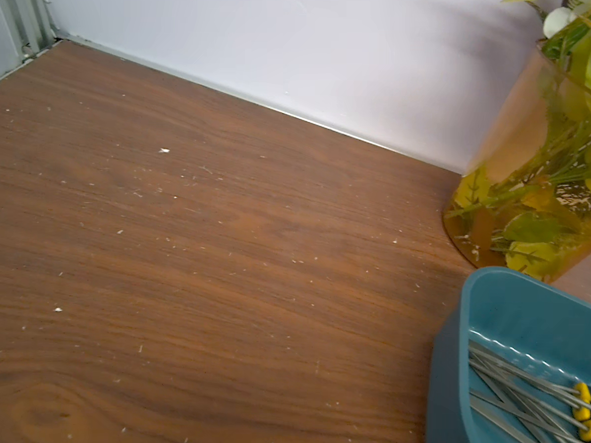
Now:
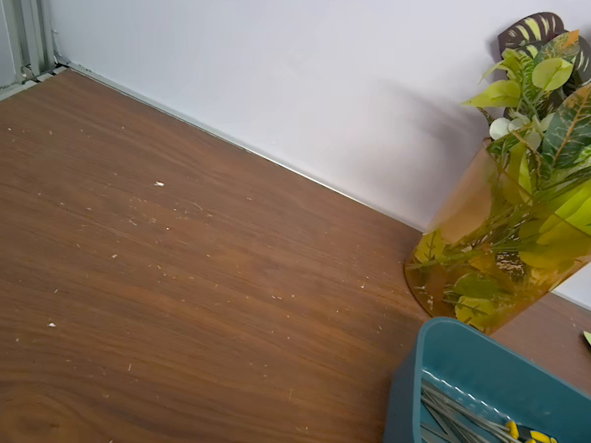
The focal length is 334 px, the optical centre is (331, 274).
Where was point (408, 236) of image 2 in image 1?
[445, 180]
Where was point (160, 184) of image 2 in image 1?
[165, 151]
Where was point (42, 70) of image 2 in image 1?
[42, 46]
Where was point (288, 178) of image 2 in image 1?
[305, 130]
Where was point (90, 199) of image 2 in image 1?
[93, 175]
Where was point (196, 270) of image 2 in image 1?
[207, 239]
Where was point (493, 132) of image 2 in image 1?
[549, 29]
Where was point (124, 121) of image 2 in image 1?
[125, 89]
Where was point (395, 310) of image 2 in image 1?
[434, 264]
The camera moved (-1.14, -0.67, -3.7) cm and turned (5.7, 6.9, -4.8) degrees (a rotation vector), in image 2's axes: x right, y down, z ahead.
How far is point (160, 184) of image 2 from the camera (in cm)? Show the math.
In image 1: (165, 151)
Lens distortion: small, but non-square pixels can throw off triangulation
Estimated depth: about 35.0 cm
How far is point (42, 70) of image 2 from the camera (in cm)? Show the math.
In image 1: (42, 46)
Lens distortion: small, but non-square pixels can throw off triangulation
Estimated depth: about 42.2 cm
